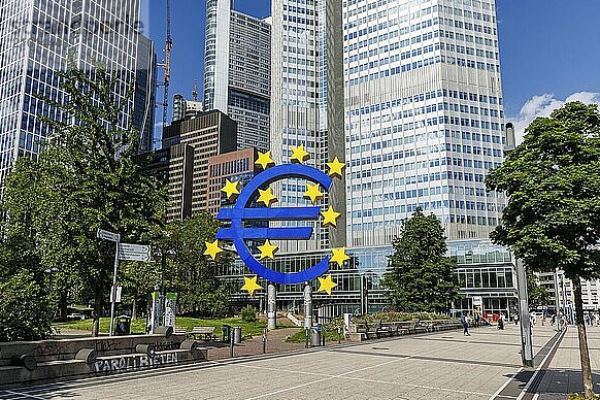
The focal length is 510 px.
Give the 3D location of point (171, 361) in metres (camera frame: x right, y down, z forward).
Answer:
(-4.70, 5.91, 18.78)

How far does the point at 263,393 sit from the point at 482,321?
186 feet

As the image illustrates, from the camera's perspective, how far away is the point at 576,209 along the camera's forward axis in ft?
38.8

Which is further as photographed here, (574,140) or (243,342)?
(243,342)

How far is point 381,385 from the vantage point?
15149 mm

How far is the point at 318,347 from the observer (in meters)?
27.4

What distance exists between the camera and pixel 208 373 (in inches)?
669

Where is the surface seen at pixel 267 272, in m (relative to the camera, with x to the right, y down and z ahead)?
(-2.42, 5.42, 38.17)

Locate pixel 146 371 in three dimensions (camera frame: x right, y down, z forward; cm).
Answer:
(-511, 573, 1712)

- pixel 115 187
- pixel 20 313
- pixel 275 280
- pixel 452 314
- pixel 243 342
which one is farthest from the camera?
pixel 452 314

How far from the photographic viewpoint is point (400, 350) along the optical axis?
26718mm

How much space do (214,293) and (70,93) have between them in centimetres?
4511

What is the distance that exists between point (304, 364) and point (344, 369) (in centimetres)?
209

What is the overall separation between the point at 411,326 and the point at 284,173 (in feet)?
51.5

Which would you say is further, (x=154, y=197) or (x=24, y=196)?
(x=24, y=196)

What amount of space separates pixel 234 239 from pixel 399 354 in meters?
17.5

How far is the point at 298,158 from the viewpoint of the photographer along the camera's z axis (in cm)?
3841

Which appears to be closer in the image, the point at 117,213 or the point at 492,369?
the point at 492,369

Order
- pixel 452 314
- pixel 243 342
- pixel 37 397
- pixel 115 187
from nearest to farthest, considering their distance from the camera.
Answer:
pixel 37 397 < pixel 115 187 < pixel 243 342 < pixel 452 314

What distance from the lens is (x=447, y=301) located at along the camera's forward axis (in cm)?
5768

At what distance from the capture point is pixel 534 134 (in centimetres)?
1357

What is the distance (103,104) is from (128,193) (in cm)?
499

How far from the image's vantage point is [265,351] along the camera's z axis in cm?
2481
